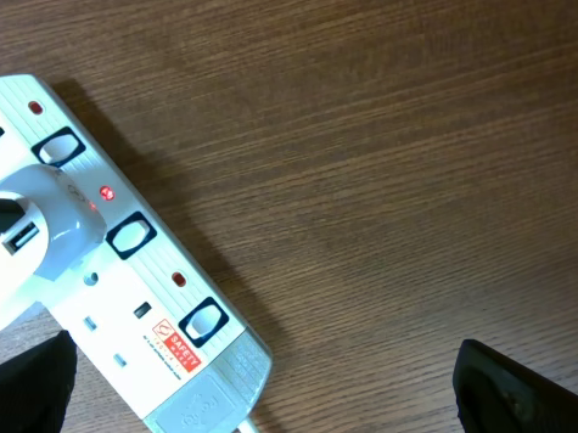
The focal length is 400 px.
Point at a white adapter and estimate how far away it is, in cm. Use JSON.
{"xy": [175, 349], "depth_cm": 18.5}
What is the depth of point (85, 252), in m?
0.169
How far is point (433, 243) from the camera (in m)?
0.212
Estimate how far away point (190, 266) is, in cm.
19.3
